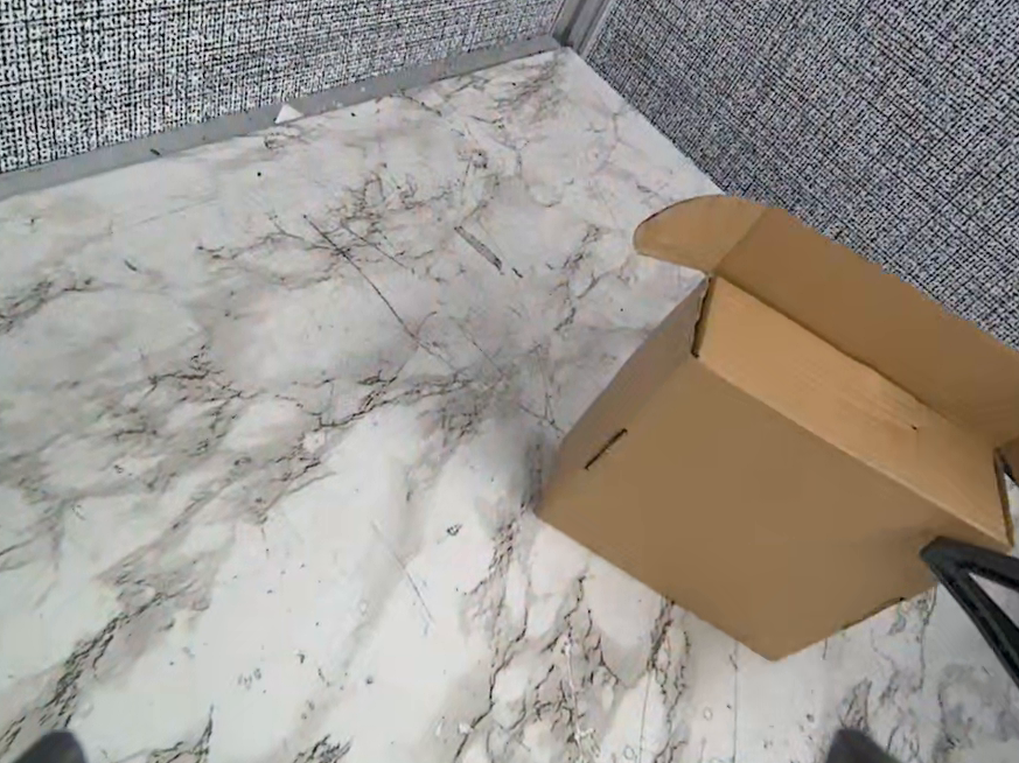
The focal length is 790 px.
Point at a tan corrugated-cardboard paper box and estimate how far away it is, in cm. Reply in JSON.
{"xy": [791, 440], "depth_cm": 31.7}
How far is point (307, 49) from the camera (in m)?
0.562
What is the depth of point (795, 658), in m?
0.426
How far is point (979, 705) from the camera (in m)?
0.456
